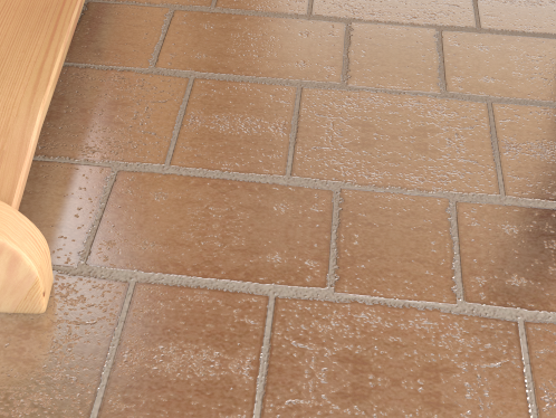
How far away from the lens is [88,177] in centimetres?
239

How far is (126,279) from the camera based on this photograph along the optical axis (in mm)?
2122

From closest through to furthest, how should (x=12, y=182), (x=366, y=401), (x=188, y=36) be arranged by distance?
(x=366, y=401), (x=12, y=182), (x=188, y=36)

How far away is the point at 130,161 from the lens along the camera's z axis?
244 centimetres

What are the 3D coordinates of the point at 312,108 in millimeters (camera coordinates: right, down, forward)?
(91, -268, 2655)

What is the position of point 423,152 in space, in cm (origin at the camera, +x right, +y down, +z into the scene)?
(37, -14, 253)

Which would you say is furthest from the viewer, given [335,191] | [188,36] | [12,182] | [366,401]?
[188,36]

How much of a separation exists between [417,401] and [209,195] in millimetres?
736

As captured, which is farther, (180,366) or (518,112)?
(518,112)

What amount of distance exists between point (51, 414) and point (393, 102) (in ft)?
4.30

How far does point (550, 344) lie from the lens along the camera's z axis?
2040 millimetres

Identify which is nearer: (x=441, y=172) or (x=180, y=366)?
(x=180, y=366)

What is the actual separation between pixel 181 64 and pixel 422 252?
96cm

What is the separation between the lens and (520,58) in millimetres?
2901

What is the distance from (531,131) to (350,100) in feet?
1.59

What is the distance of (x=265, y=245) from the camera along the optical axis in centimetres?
223

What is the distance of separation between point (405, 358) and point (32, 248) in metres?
0.77

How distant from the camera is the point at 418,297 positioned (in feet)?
6.97

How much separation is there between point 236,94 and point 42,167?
582mm

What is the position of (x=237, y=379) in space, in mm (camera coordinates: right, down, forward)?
(-79, 329, 1928)

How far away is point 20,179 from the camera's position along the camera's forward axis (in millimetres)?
2058

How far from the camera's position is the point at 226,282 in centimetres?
213

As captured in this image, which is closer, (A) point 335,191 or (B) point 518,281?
(B) point 518,281
